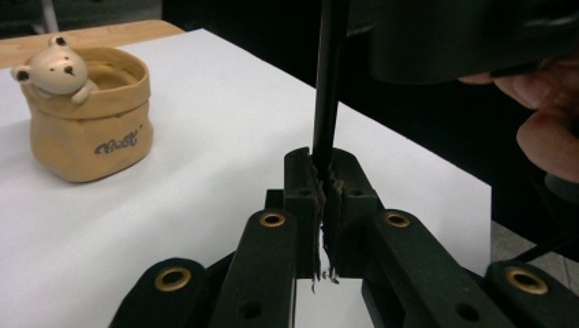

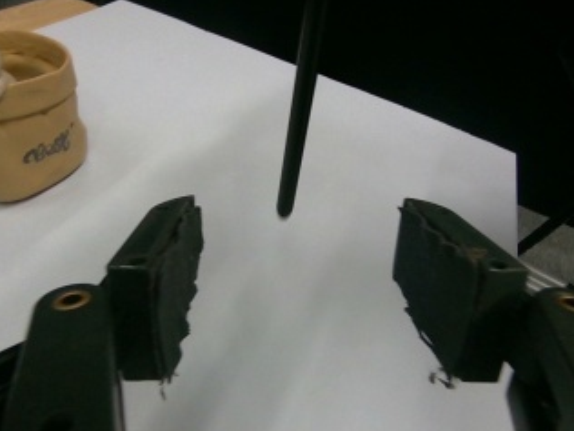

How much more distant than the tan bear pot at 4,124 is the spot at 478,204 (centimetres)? 14.7 cm
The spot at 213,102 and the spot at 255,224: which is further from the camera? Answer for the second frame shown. the spot at 213,102
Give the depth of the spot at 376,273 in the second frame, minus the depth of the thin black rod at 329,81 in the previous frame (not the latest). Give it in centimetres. 18.7 cm
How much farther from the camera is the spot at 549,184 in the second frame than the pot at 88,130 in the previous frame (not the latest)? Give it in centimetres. 78.2 cm
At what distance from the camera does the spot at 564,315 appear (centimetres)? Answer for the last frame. 6.6 cm
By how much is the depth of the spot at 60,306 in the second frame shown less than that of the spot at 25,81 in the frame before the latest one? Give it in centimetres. 10.0 cm
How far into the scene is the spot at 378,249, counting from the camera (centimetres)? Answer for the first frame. 6.9 cm
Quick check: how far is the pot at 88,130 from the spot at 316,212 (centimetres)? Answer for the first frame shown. 19.1 cm
